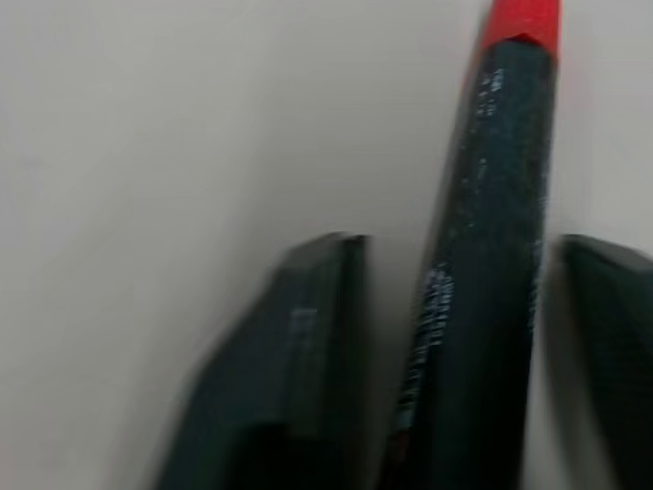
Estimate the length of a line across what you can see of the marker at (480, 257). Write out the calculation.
Physical size ≈ 1.8 cm
Opposite edges: (428, 253), (542, 263)
Size in pixels = √((542 - 428)² + (263 - 253)²) = 114 px
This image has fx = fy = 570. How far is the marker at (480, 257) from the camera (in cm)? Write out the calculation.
Depth = focal length × physical size / size in pixels = 570 × 1.8 / 114 = 9.0 cm
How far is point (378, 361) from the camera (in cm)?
9.2
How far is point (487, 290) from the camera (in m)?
0.082
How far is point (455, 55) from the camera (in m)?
0.121
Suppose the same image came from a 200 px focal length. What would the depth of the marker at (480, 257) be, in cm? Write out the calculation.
Depth = focal length × physical size / size in pixels = 200 × 1.8 / 114 = 3.2 cm
